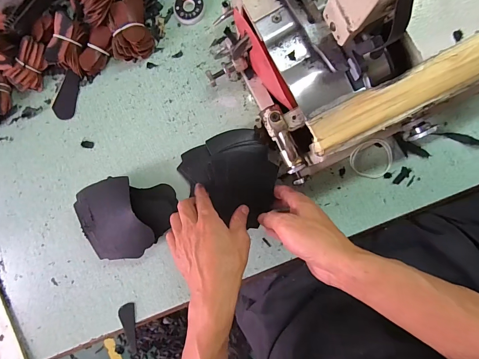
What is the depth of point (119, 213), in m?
0.42
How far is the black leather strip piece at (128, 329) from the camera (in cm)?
47.1
